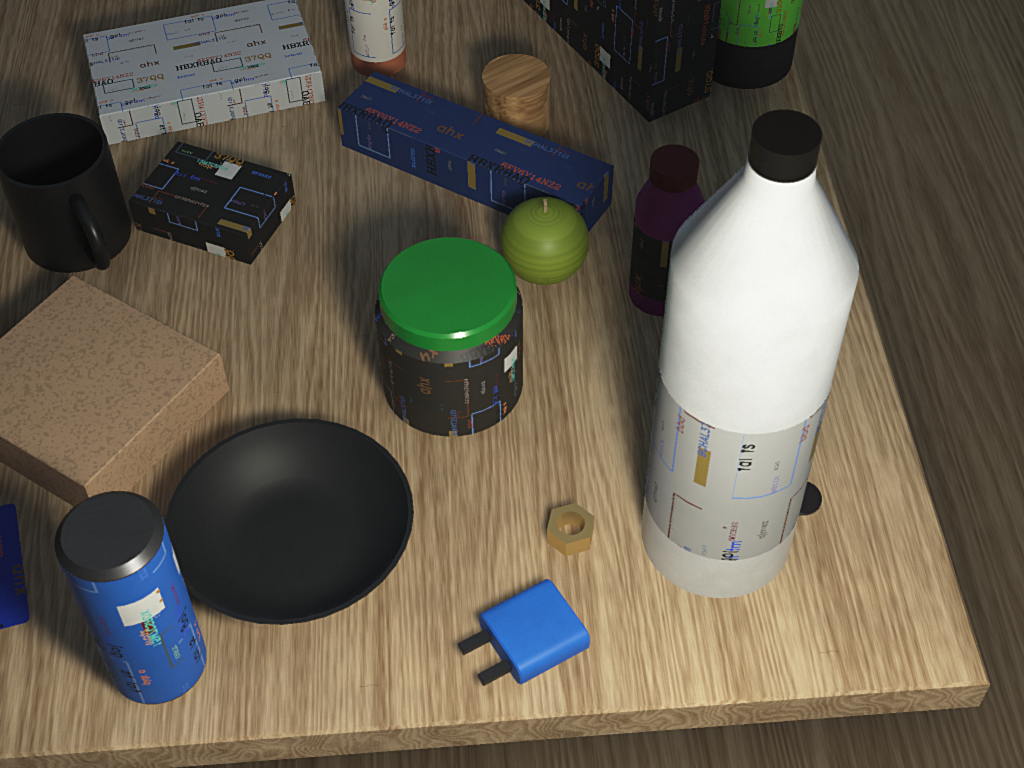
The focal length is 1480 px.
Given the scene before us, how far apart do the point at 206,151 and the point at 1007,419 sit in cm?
113.1

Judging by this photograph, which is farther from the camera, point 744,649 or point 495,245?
point 495,245

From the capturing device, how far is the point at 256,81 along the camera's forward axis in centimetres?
110.1

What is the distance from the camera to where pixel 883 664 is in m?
0.823

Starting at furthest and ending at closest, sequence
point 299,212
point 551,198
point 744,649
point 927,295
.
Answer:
point 927,295, point 299,212, point 551,198, point 744,649

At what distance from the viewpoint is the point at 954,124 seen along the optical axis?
214.6cm

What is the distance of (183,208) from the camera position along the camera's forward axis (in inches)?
39.99

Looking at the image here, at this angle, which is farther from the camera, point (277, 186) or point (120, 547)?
point (277, 186)

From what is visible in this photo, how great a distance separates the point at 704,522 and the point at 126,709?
1.084 ft

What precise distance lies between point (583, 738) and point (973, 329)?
2.503 ft

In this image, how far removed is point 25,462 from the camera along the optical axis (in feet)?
2.918

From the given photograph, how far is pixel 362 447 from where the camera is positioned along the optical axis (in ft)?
2.912

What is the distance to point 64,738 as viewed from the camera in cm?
79.9

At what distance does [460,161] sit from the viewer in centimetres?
103.7

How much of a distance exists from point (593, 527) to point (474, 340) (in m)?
0.131

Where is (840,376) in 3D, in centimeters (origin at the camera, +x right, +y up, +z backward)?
(21.1, 0.5, -95.5)

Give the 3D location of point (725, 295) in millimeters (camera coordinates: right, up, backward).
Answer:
(97, 40, -672)
